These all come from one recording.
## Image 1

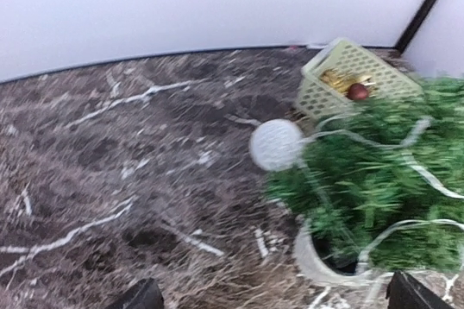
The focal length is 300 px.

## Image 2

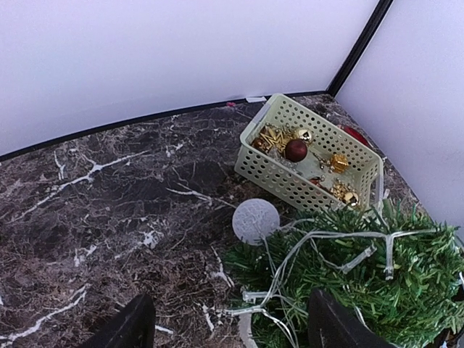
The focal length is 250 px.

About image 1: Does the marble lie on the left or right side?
Left
